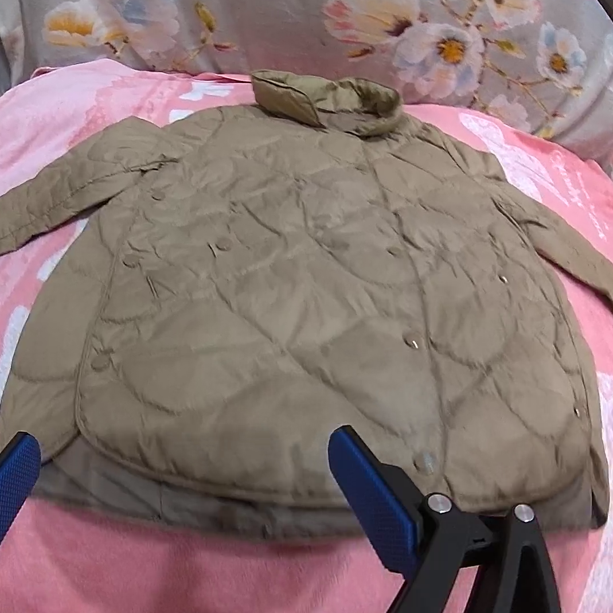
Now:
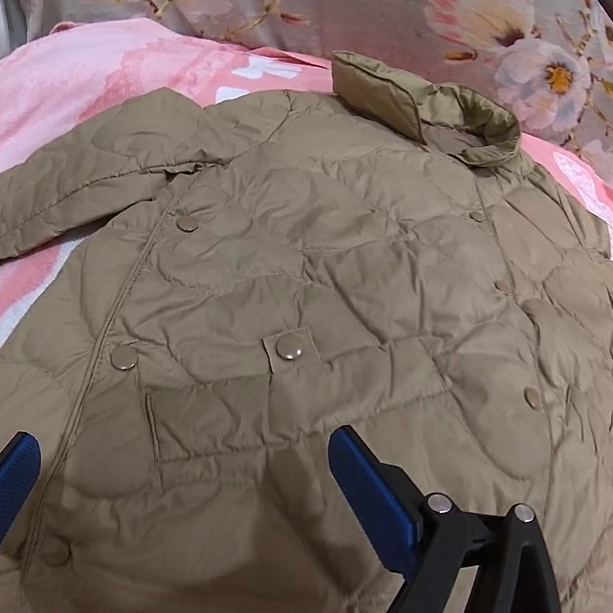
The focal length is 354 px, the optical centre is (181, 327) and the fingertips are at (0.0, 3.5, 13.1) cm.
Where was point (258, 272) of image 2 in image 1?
[203, 213]
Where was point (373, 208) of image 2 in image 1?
[277, 172]
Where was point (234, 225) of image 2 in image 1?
[186, 192]
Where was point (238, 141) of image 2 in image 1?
[186, 146]
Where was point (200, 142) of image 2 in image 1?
[161, 149]
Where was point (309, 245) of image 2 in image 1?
[233, 196]
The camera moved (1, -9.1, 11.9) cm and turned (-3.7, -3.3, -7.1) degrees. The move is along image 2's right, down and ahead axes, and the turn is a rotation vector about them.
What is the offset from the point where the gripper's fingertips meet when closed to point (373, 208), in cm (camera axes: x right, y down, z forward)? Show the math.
Match in image 1: (277, 172)
Lens distortion: too large to triangulate
Depth by eye ≈ 20.8 cm
Right of the camera ≈ 13.2 cm
Down from the camera ≈ -8.2 cm
Offset = (right, down, depth) - fingertips = (13.2, -8.2, 20.8) - (0.0, 3.5, 13.1) = (13.2, -11.7, 7.7) cm
If I closed now, would that point be between the fingertips? no
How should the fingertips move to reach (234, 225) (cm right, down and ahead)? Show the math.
Match in image 1: (186, 192)
Lens distortion: too large to triangulate
Depth by eye ≈ 20.6 cm
Right of the camera ≈ 3.2 cm
Down from the camera ≈ -6.2 cm
Offset = (right, down, depth) - fingertips = (3.2, -6.2, 20.6) - (0.0, 3.5, 13.1) = (3.2, -9.7, 7.5) cm
If I closed now, would that point be between the fingertips? no
